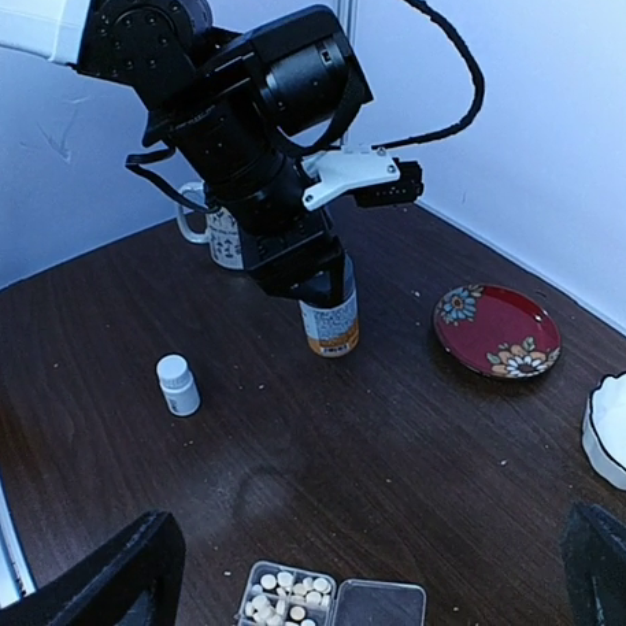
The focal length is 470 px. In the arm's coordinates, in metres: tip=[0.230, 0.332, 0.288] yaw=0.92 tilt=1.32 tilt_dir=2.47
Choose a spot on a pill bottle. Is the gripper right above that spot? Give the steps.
Pill bottle: at (332, 325)
Where the gripper would land: below the picture
Offset right in the picture ~ -0.020 m
Offset up in the picture ~ 0.270 m
Picture right, in the arm's axes = (cos(yaw), sin(yaw)) = (cos(0.92), sin(0.92)) = (0.606, 0.796)
Picture up, in the arm's axes = (-sin(yaw), cos(yaw)) = (-0.796, 0.606)
Move = offset right * picture right + offset up * picture up = -0.020 * (0.606, 0.796) + 0.270 * (-0.796, 0.606) = (-0.227, 0.148) m
New position = tip + move = (0.230, 0.332) + (-0.227, 0.148) = (0.003, 0.480) m
Distance to move = sqrt((-0.227)**2 + 0.148**2) = 0.271 m
Lined up (within 0.02 m)? 0.271 >= 0.02, so no
